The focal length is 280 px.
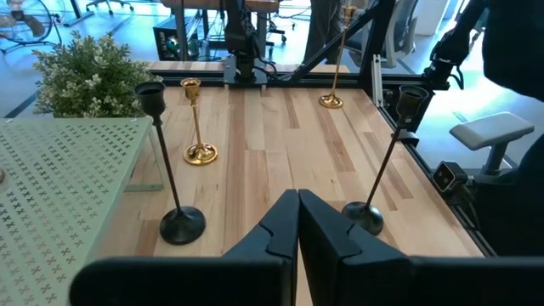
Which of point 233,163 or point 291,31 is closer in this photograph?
point 233,163

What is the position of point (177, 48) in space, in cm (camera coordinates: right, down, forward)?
(-98.7, -109.9, 280.1)

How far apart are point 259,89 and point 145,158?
1.343 ft

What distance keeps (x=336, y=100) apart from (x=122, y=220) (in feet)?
2.014

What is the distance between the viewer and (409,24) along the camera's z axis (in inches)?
83.97

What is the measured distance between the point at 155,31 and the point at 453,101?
3083mm

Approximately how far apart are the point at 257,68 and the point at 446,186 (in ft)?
1.909

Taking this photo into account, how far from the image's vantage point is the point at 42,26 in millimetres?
3216

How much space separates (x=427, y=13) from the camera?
3.764 meters

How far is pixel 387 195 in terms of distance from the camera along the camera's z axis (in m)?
0.524

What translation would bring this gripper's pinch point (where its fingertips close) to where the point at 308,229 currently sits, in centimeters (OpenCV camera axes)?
(0.1, 0.3, -2.6)

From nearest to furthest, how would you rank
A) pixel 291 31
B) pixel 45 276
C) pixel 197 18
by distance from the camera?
1. pixel 45 276
2. pixel 197 18
3. pixel 291 31

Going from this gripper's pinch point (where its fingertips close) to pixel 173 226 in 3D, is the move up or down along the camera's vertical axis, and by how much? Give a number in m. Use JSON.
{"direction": "down", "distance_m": 0.090}

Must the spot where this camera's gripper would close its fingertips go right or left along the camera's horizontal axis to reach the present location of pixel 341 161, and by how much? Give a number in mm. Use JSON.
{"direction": "right", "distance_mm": 136}

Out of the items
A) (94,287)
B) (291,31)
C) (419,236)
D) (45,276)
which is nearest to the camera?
(94,287)

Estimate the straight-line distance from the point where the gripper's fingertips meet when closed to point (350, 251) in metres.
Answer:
0.050

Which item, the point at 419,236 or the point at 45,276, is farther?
the point at 419,236

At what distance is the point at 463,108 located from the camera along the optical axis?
2.662 m

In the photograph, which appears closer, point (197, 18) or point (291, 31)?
point (197, 18)

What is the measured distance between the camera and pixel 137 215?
455 millimetres

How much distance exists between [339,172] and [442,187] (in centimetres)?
19.4

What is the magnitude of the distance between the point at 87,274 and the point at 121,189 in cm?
32.4

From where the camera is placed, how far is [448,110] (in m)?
2.617

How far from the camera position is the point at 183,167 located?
0.555 meters

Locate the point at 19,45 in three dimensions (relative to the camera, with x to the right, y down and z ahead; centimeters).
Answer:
(-291.1, -126.2, 313.0)

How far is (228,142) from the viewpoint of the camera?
62.8cm

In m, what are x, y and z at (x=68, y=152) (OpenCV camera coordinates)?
(-0.270, -0.004, 0.359)
